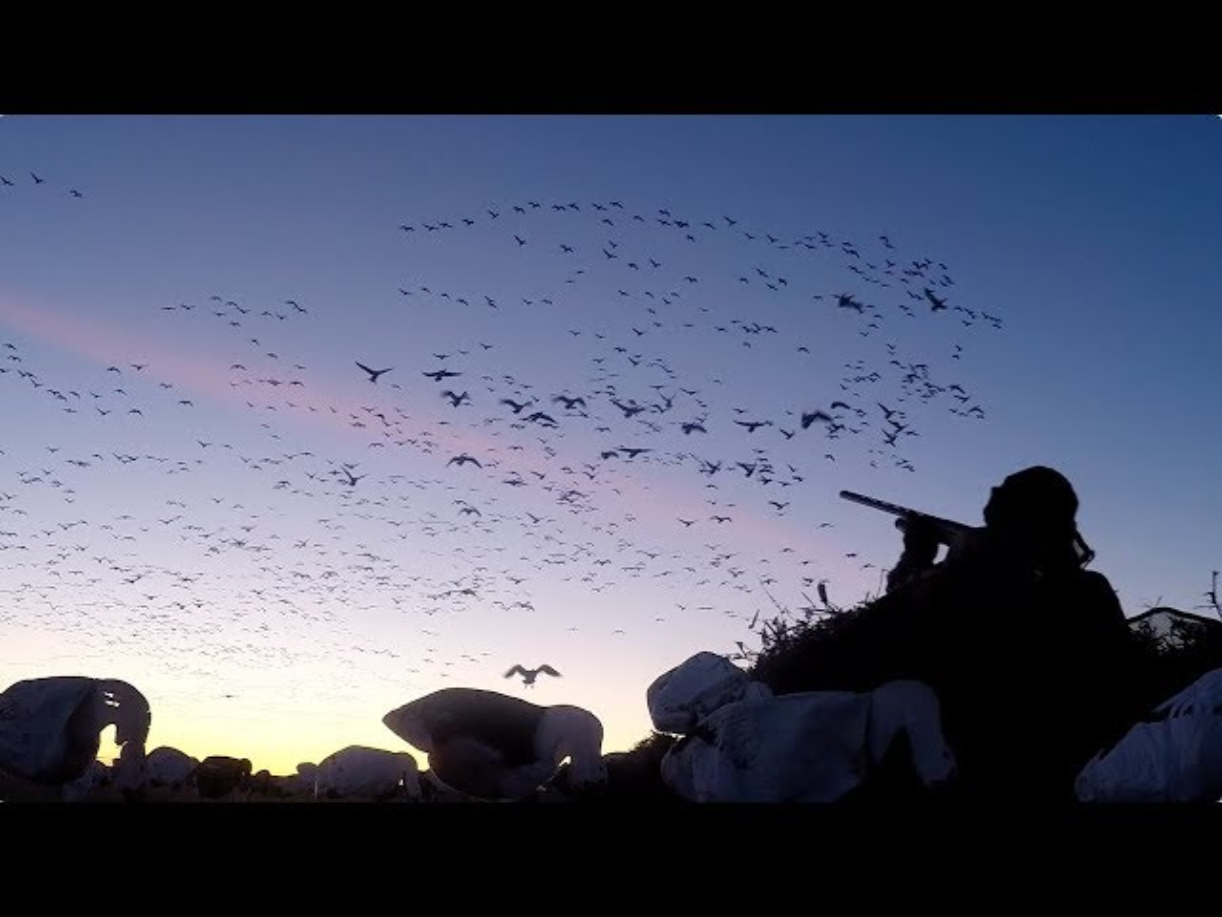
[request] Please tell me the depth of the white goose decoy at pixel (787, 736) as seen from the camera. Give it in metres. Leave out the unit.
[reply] 3.06
